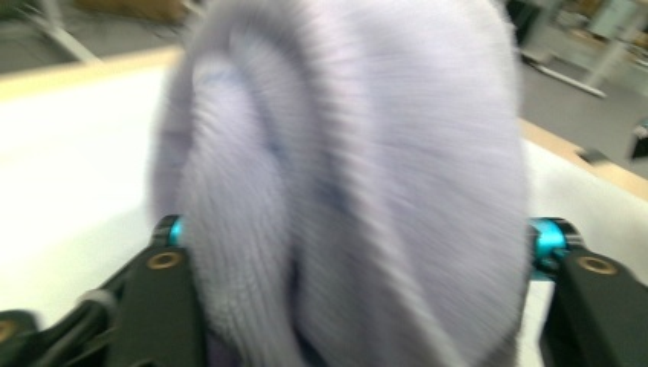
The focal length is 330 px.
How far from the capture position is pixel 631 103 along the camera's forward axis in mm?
2672

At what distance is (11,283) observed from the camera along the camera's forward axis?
0.152m

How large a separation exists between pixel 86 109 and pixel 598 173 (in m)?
0.523

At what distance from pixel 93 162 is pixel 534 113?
242.4 centimetres

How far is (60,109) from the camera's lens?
246 millimetres

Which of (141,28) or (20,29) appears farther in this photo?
(141,28)

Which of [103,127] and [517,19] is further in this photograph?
[517,19]

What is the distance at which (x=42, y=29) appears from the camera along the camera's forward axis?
1.542 metres

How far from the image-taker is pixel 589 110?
2325 millimetres

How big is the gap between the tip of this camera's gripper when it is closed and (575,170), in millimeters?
344

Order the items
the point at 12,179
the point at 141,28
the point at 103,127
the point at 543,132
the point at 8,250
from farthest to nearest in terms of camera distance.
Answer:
the point at 141,28
the point at 543,132
the point at 103,127
the point at 12,179
the point at 8,250

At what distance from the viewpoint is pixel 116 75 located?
0.308 m

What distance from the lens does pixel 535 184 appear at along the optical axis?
0.308 meters

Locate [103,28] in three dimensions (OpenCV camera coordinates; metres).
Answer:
(-1.170, -0.820, 1.738)

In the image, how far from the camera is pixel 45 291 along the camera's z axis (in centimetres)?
15.2

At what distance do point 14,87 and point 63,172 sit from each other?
0.411ft

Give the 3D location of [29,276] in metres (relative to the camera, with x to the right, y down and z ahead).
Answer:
(-0.139, 0.044, 0.156)

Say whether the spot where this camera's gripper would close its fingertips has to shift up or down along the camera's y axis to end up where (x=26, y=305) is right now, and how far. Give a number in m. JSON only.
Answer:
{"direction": "down", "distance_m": 0.047}

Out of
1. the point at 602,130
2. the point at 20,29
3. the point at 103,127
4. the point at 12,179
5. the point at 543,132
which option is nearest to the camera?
the point at 12,179

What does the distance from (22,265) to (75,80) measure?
196mm

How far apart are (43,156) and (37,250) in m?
0.076

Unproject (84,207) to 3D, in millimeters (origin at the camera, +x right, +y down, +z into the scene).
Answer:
(-138, 14, 189)

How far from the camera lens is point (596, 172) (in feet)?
1.272

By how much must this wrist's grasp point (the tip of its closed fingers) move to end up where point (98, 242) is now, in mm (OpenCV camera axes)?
(-130, 24, 62)

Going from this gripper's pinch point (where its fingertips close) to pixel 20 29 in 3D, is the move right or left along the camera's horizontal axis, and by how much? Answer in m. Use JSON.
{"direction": "left", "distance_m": 1.442}

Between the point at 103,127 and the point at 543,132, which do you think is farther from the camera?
the point at 543,132

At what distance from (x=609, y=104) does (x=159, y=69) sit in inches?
128.40
